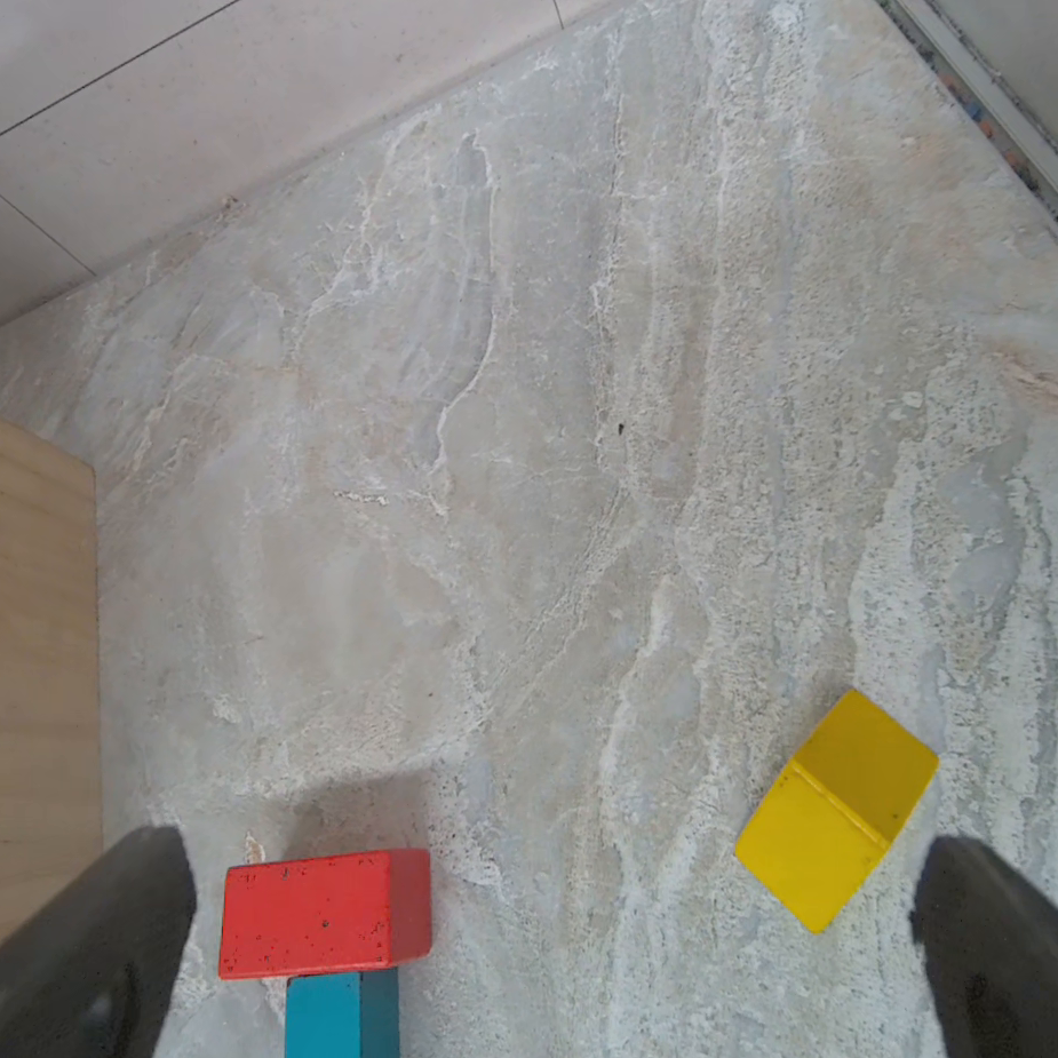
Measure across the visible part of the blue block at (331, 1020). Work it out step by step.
Real size: about 3.2 cm
Opposite edges: (286, 1020), (397, 1020)
Size in the image = 397 - 286 = 111 px
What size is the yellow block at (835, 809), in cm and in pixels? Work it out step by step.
Real size: about 5.8 cm
Opposite edges: (771, 891), (901, 726)
Size in the image = sqrt((901 - 771)^2 + (891 - 726)^2) = 210 px
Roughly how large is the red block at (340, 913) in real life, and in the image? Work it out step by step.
Real size: about 6.4 cm
Opposite edges: (222, 923), (429, 906)
Size in the image = sqrt((429 - 222)^2 + (923 - 906)^2) = 208 px
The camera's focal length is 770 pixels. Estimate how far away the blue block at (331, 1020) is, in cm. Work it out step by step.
Depth = focal length * real size / size in the image = 770 * 3.2 / 111 = 22.2 cm
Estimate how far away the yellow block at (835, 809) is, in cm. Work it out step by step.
Depth = focal length * real size / size in the image = 770 * 5.8 / 210 = 21.3 cm
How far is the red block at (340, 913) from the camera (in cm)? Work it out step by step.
Depth = focal length * real size / size in the image = 770 * 6.4 / 208 = 23.7 cm
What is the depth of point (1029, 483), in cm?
24.8
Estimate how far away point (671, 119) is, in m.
0.35
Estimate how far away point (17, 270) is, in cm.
45.0
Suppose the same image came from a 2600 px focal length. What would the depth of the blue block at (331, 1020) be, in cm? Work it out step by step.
Depth = focal length * real size / size in the image = 2600 * 3.2 / 111 = 75.0 cm
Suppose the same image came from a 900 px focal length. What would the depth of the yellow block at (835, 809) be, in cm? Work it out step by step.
Depth = focal length * real size / size in the image = 900 * 5.8 / 210 = 24.9 cm
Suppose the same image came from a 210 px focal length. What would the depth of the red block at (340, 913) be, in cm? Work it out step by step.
Depth = focal length * real size / size in the image = 210 * 6.4 / 208 = 6.5 cm
